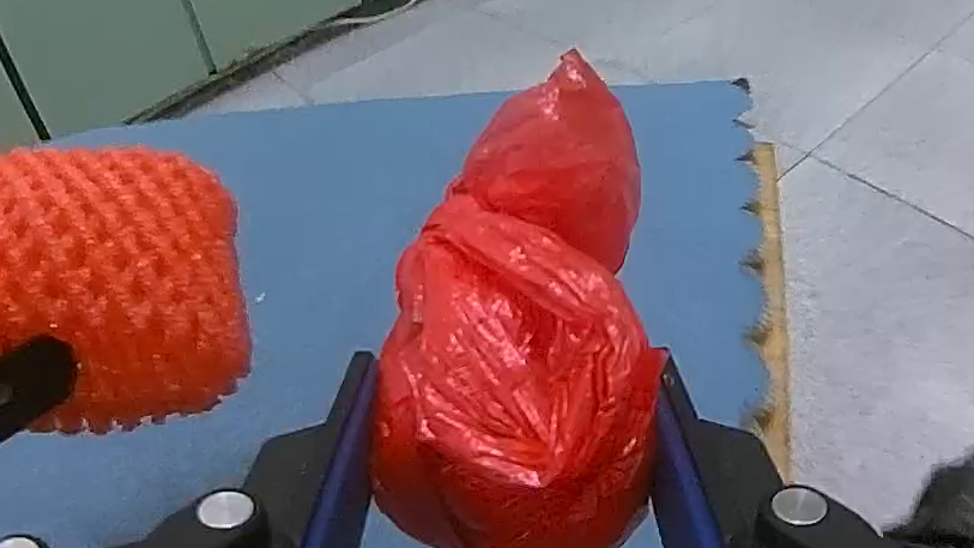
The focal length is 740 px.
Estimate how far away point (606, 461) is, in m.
0.097
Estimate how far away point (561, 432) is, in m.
0.095
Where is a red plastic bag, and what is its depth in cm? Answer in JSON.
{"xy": [512, 447], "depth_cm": 9.5}
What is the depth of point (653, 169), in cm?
35.3
